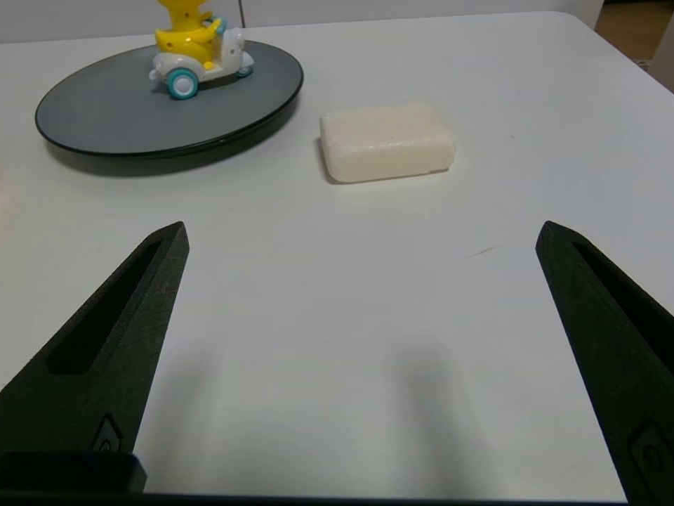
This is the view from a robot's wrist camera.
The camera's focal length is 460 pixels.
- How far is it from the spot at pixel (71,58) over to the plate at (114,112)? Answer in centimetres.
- 21.9 centimetres
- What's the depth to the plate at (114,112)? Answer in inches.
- 16.2 inches
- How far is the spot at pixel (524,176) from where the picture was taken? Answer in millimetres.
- 339 millimetres
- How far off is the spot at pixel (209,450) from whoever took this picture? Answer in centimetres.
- 20.1 centimetres
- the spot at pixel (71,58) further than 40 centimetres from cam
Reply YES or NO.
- YES
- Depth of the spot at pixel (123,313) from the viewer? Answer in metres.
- 0.099 metres
